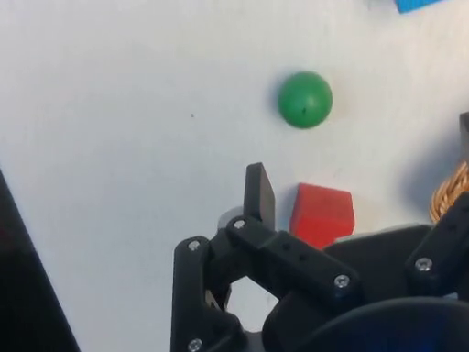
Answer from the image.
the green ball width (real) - 4.1 cm
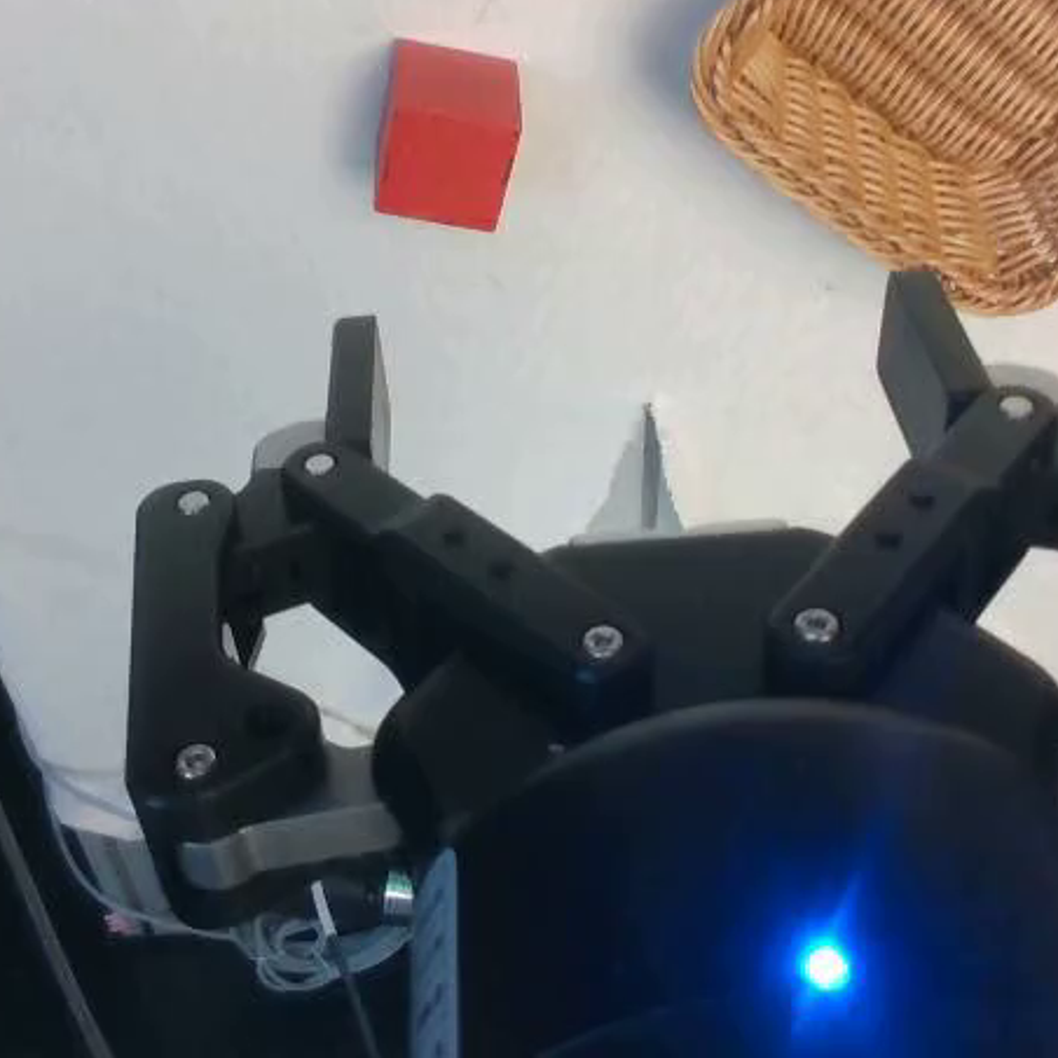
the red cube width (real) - 5.1 cm
